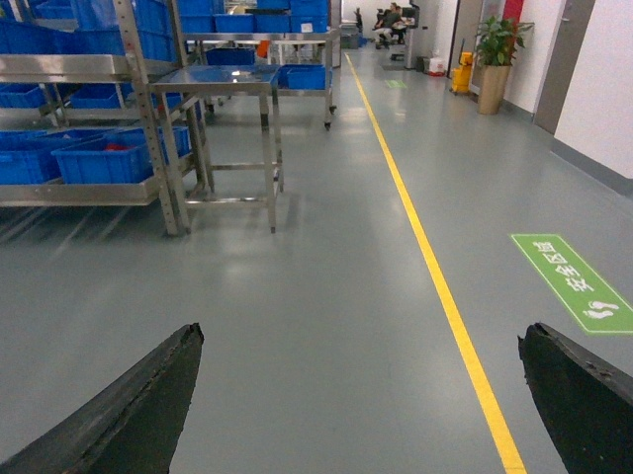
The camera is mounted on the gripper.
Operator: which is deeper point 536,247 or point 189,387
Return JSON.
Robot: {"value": "point 536,247"}
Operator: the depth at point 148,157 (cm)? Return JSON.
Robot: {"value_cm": 201}
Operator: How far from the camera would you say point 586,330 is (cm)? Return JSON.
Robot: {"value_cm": 153}
